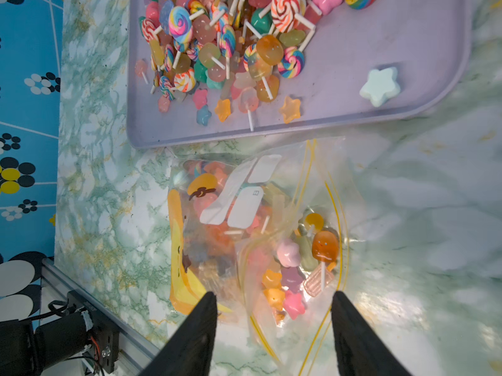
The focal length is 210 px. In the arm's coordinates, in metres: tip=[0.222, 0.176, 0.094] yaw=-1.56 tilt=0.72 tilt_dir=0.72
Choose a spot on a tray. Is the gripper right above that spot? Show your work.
Tray: pixel (412, 35)
Spot straight below the gripper: (318, 261)
Offset right in the image: about 0.064 m
Offset up in the image: about 0.147 m
Image right, in the arm's axes = (cos(yaw), sin(yaw)) = (cos(-1.56), sin(-1.56)) = (0.011, -1.000)
Image up, in the arm's axes = (-sin(yaw), cos(yaw)) = (1.000, 0.011)
Move = offset right * image right + offset up * image up = 0.064 * (0.011, -1.000) + 0.147 * (1.000, 0.011) = (0.148, -0.062) m
New position = tip + move = (0.222, 0.176) + (0.148, -0.062) = (0.370, 0.114) m
Length of the move = sqrt(0.148^2 + (-0.062)^2) = 0.160 m
Lined up (within 0.02 m)? 0.160 >= 0.02, so no
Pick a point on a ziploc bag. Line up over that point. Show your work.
Ziploc bag: pixel (317, 216)
Spot straight below the gripper: (318, 261)
Offset right in the image: about -0.003 m
Offset up in the image: about 0.031 m
Image right, in the arm's axes = (cos(yaw), sin(yaw)) = (cos(-1.56), sin(-1.56)) = (0.011, -1.000)
Image up, in the arm's axes = (-sin(yaw), cos(yaw)) = (1.000, 0.011)
Move = offset right * image right + offset up * image up = -0.003 * (0.011, -1.000) + 0.031 * (1.000, 0.011) = (0.031, 0.003) m
New position = tip + move = (0.222, 0.176) + (0.031, 0.003) = (0.253, 0.179) m
Length of the move = sqrt(0.031^2 + 0.003^2) = 0.031 m
Lined up before the move (within 0.02 m)? 0.031 >= 0.02, so no
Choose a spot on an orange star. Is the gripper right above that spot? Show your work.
Orange star: pixel (291, 110)
Spot straight below the gripper: (318, 261)
Offset right in the image: about -0.023 m
Offset up in the image: about 0.114 m
Image right, in the arm's axes = (cos(yaw), sin(yaw)) = (cos(-1.56), sin(-1.56)) = (0.011, -1.000)
Image up, in the arm's axes = (-sin(yaw), cos(yaw)) = (1.000, 0.011)
Move = offset right * image right + offset up * image up = -0.023 * (0.011, -1.000) + 0.114 * (1.000, 0.011) = (0.114, 0.024) m
New position = tip + move = (0.222, 0.176) + (0.114, 0.024) = (0.336, 0.200) m
Length of the move = sqrt(0.114^2 + 0.024^2) = 0.116 m
Lined up (within 0.02 m)? 0.116 >= 0.02, so no
